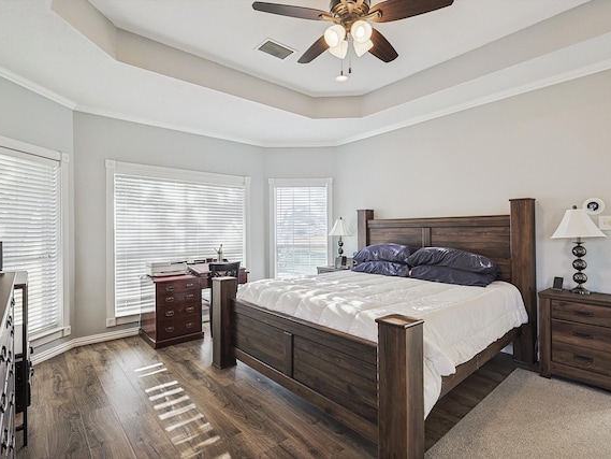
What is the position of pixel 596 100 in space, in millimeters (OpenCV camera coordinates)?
(2650, -1173, 2967)

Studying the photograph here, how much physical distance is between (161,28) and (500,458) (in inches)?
157

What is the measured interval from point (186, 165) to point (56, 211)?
1.66m

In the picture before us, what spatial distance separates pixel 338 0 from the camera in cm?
217

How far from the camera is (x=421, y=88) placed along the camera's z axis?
366 centimetres

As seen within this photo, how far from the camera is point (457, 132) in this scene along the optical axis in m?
3.97

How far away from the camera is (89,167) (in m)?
3.99

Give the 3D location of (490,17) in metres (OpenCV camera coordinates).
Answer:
(1.52, -1.74, 2.70)

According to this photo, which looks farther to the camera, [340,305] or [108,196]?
[108,196]

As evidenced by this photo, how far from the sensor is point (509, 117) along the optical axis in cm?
353

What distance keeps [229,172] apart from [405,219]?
2758 mm

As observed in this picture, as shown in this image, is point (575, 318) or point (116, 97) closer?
point (575, 318)

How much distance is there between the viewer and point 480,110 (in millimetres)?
3770

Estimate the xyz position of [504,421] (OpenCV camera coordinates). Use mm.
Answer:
(1396, 1350, 2301)

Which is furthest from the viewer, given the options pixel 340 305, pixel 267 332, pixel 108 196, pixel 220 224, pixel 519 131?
pixel 220 224

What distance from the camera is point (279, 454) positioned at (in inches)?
79.2

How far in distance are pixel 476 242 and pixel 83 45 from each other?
4144mm

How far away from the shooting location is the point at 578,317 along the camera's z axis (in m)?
2.74

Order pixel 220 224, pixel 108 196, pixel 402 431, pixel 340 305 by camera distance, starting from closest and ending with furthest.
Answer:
pixel 402 431 → pixel 340 305 → pixel 108 196 → pixel 220 224

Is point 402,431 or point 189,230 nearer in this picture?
point 402,431

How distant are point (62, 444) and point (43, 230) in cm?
230

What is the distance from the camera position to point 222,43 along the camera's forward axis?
3091 millimetres

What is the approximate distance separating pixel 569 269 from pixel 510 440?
6.08 feet
